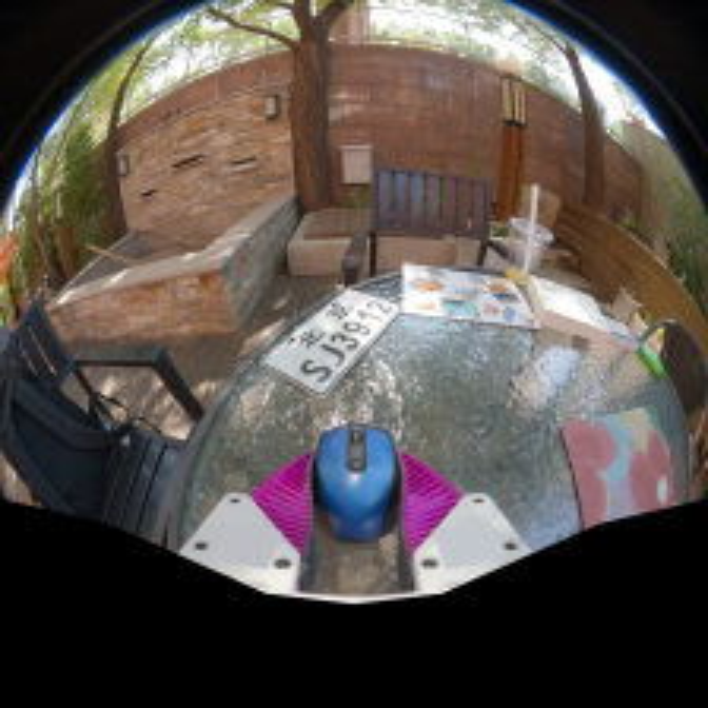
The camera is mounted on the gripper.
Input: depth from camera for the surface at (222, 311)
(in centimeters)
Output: 139.9 cm
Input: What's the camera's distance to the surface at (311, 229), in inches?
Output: 81.7 in
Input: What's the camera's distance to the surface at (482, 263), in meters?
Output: 1.028 m
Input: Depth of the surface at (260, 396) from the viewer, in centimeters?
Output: 25.8 cm
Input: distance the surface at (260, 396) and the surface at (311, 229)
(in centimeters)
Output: 211.6 cm
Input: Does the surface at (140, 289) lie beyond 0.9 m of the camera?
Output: Yes
